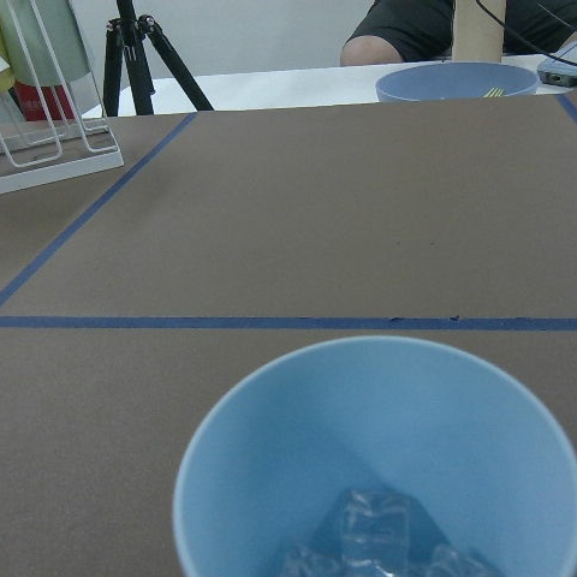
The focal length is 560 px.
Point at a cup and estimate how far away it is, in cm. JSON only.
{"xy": [379, 457], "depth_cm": 15.6}
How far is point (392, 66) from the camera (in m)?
1.181
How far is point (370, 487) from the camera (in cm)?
16.0
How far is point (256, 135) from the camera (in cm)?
55.9
